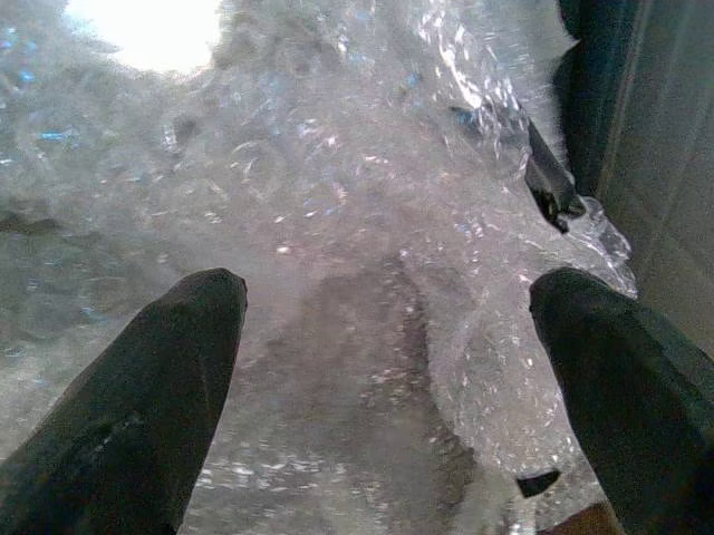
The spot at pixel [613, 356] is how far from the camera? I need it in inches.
2.9

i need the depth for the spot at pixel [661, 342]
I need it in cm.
6.7

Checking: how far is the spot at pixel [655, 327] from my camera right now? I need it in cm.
7.1

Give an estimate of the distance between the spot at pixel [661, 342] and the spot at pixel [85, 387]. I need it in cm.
8.2

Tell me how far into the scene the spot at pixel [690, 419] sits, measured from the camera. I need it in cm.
5.9

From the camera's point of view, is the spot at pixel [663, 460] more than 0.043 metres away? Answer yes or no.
yes

